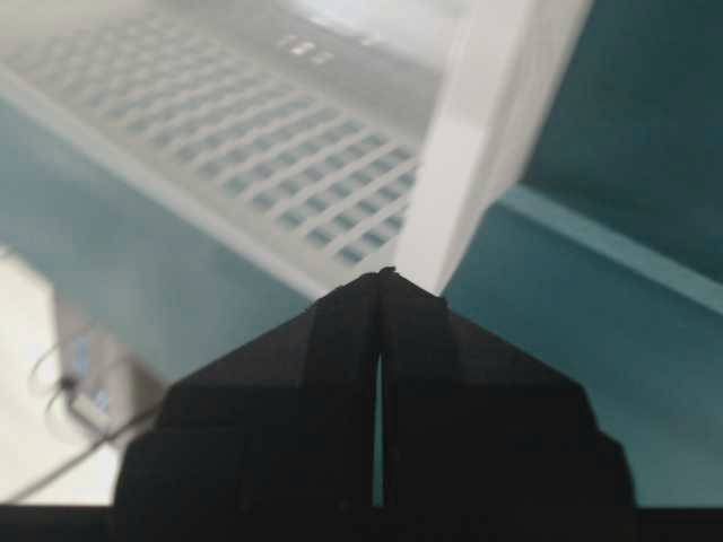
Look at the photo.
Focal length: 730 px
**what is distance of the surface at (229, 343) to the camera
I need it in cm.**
50 centimetres

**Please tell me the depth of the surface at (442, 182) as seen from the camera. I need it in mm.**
225 millimetres

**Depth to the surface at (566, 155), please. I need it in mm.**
315 millimetres

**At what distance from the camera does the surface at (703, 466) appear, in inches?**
13 inches

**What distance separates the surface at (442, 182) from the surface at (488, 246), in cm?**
14 centimetres

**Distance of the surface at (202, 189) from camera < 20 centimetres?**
no

